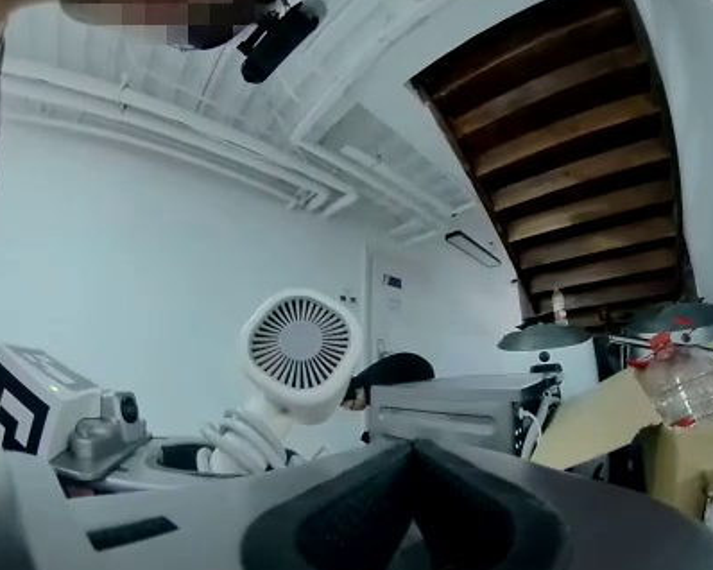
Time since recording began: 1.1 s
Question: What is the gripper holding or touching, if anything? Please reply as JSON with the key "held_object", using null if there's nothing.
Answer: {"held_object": null}

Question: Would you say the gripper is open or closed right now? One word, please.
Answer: Closed

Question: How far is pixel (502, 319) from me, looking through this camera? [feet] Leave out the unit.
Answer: 12.2

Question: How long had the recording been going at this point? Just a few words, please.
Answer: 1.1 seconds

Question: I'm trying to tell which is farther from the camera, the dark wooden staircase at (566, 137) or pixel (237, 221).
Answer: pixel (237, 221)

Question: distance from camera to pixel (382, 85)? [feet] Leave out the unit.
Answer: 4.2

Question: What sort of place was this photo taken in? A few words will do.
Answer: A cluttered white-walled indoor room

